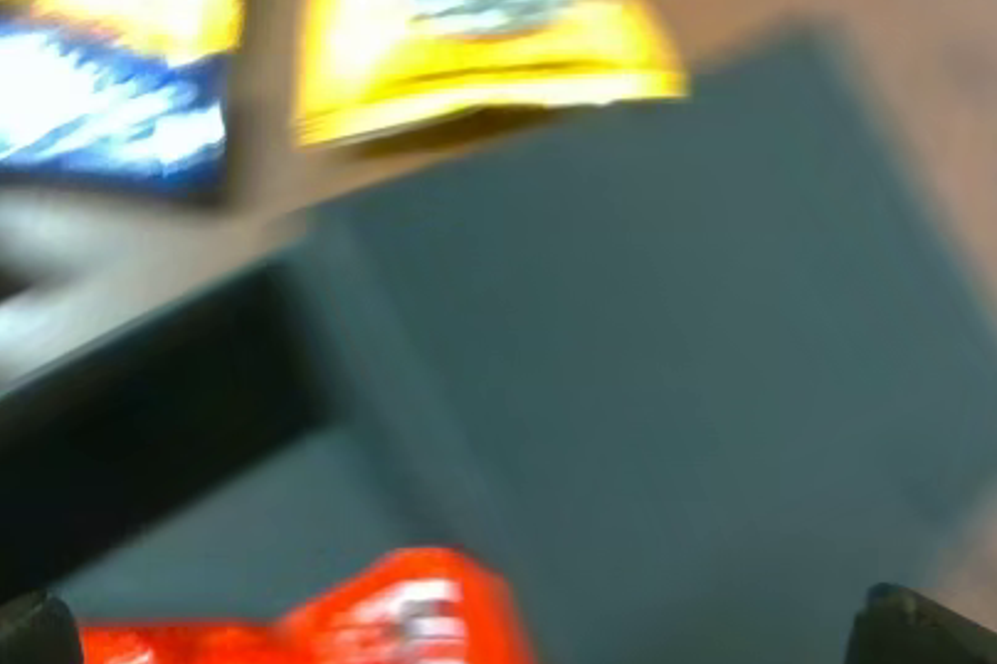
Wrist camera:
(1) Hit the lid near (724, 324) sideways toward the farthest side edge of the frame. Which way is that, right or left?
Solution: Left
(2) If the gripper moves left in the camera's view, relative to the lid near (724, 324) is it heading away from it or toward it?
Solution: Away from it
